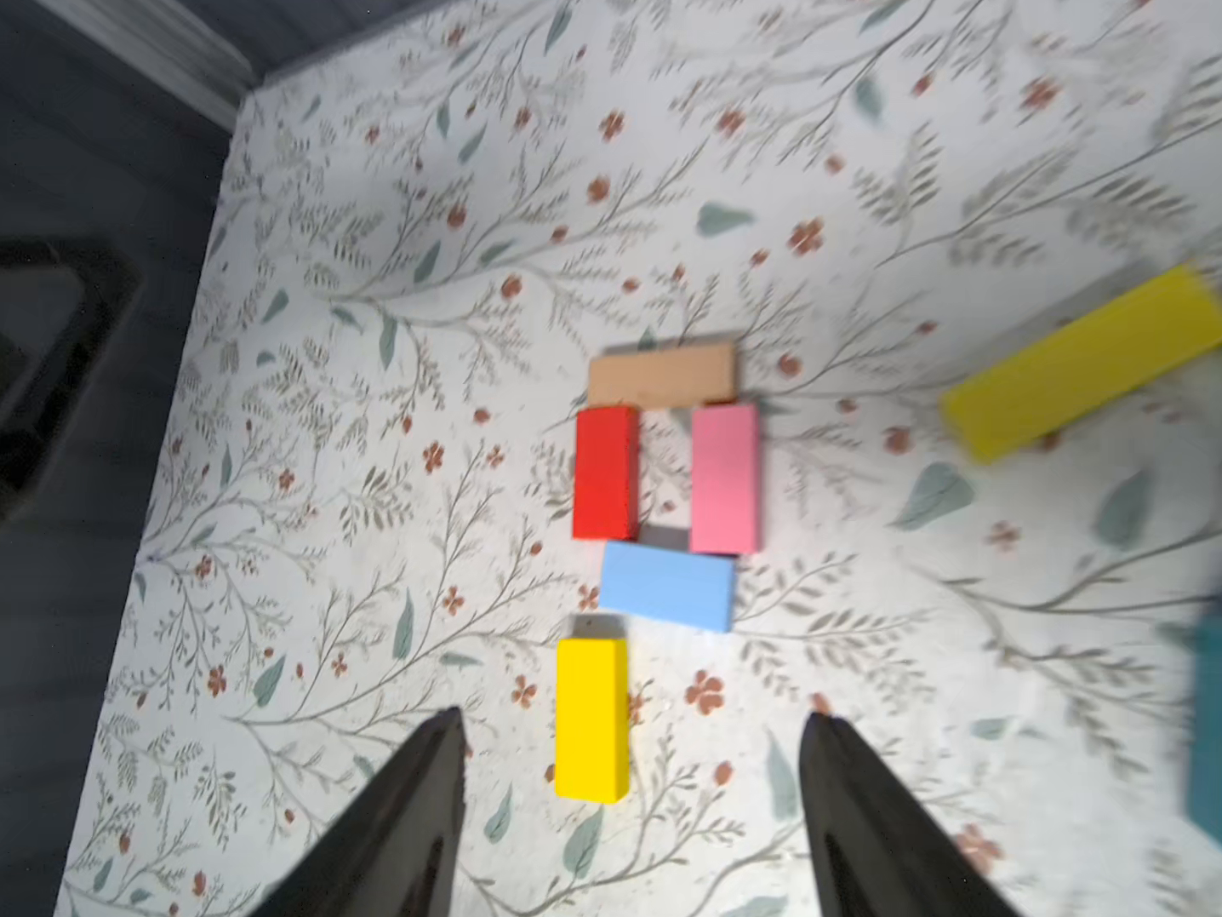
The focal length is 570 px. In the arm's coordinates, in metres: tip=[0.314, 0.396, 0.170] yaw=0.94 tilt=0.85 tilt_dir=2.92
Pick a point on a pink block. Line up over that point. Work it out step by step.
Pink block: pixel (725, 479)
Spot straight below the gripper: (805, 669)
Offset right in the image ≈ -0.026 m
Offset up in the image ≈ 0.073 m
Image right, in the arm's axes = (cos(yaw), sin(yaw)) = (cos(0.94), sin(0.94)) = (0.590, 0.808)
Image up, in the arm's axes = (-sin(yaw), cos(yaw)) = (-0.808, 0.590)
Move = offset right · image right + offset up · image up = -0.026 · (0.590, 0.808) + 0.073 · (-0.808, 0.590) = (-0.074, 0.022) m
New position = tip + move = (0.314, 0.396) + (-0.074, 0.022) = (0.240, 0.418) m
Distance to move = √((-0.074)² + 0.022²) = 0.077 m
Already lined up (within 0.02 m)? 0.077 ≥ 0.02, so no
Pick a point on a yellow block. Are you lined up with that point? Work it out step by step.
Yellow block: pixel (593, 719)
Spot straight below the gripper: (805, 669)
Offset right in the image ≈ -0.090 m
Offset up in the image ≈ -0.021 m
Image right, in the arm's axes = (cos(yaw), sin(yaw)) = (cos(0.94), sin(0.94)) = (0.590, 0.808)
Image up, in the arm's axes = (-sin(yaw), cos(yaw)) = (-0.808, 0.590)
Move = offset right · image right + offset up · image up = -0.090 · (0.590, 0.808) + (-0.021) · (-0.808, 0.590) = (-0.036, -0.085) m
New position = tip + move = (0.314, 0.396) + (-0.036, -0.085) = (0.278, 0.311) m
Distance to move = √((-0.036)² + (-0.085)²) = 0.092 m
Lined up (within 0.02 m)? 0.092 ≥ 0.02, so no
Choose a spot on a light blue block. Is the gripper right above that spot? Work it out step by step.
Light blue block: pixel (667, 583)
Spot straight below the gripper: (805, 669)
Offset right in the image ≈ -0.054 m
Offset up in the image ≈ 0.032 m
Image right, in the arm's axes = (cos(yaw), sin(yaw)) = (cos(0.94), sin(0.94)) = (0.590, 0.808)
Image up, in the arm's axes = (-sin(yaw), cos(yaw)) = (-0.808, 0.590)
Move = offset right · image right + offset up · image up = -0.054 · (0.590, 0.808) + 0.032 · (-0.808, 0.590) = (-0.058, -0.025) m
New position = tip + move = (0.314, 0.396) + (-0.058, -0.025) = (0.256, 0.371) m
Distance to move = √((-0.058)² + (-0.025)²) = 0.063 m
Lined up (within 0.02 m)? 0.063 ≥ 0.02, so no
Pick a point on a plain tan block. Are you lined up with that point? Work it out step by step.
Plain tan block: pixel (661, 373)
Spot straight below the gripper: (805, 669)
Offset right in the image ≈ -0.055 m
Offset up in the image ≈ 0.125 m
Image right, in the arm's axes = (cos(yaw), sin(yaw)) = (cos(0.94), sin(0.94)) = (0.590, 0.808)
Image up, in the arm's axes = (-sin(yaw), cos(yaw)) = (-0.808, 0.590)
Move = offset right · image right + offset up · image up = -0.055 · (0.590, 0.808) + 0.125 · (-0.808, 0.590) = (-0.133, 0.029) m
New position = tip + move = (0.314, 0.396) + (-0.133, 0.029) = (0.181, 0.425) m
Distance to move = √((-0.133)² + 0.029²) = 0.136 m
Lined up (within 0.02 m)? 0.136 ≥ 0.02, so no
